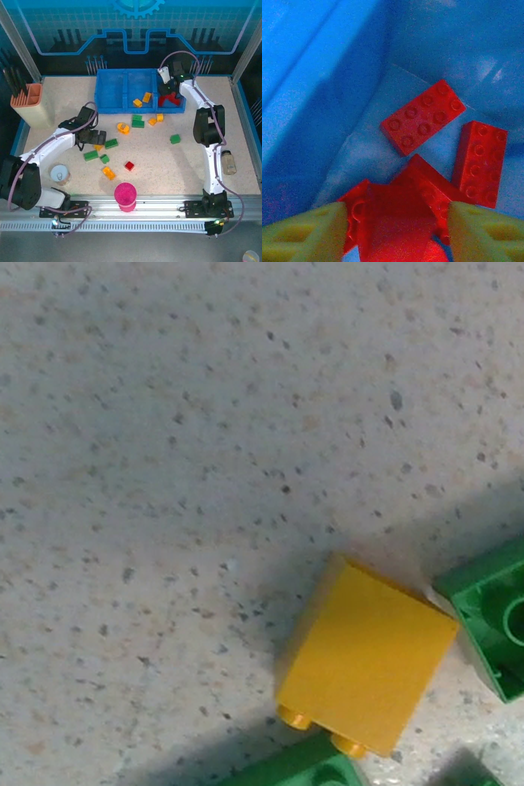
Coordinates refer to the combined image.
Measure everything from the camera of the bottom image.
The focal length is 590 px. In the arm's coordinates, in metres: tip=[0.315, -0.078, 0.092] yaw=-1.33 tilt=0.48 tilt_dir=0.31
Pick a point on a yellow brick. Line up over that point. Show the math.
Yellow brick: at (365, 661)
Spot straight below the gripper: (259, 617)
Error right in the picture ~ 0.026 m
Error up in the picture ~ -0.005 m
Picture right, in the arm's axes = (cos(yaw), sin(yaw)) = (cos(-1.33), sin(-1.33)) = (0.238, -0.971)
Picture up, in the arm's axes = (-sin(yaw), cos(yaw)) = (0.971, 0.238)
Move = error right * picture right + error up * picture up = 0.026 * (0.238, -0.971) + (-0.005) * (0.971, 0.238) = (0.001, -0.026) m
Goal = tip + move = (0.315, -0.078) + (0.001, -0.026) = (0.316, -0.104) m
Length of the move = sqrt(0.001**2 + (-0.026)**2) = 0.026 m
Lined up already (within 0.02 m)? 0.026 >= 0.02, so no
